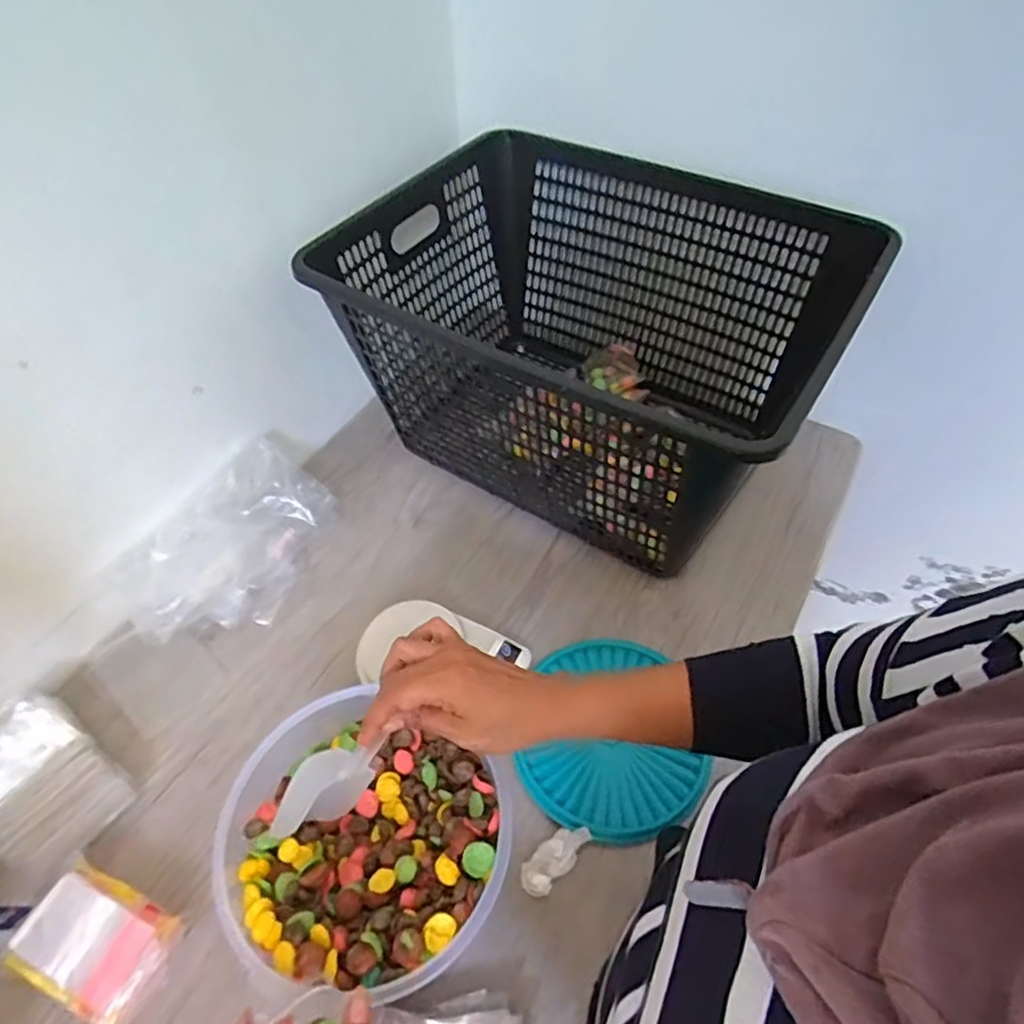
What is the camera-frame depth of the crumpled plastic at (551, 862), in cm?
60.0
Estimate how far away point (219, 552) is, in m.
0.73
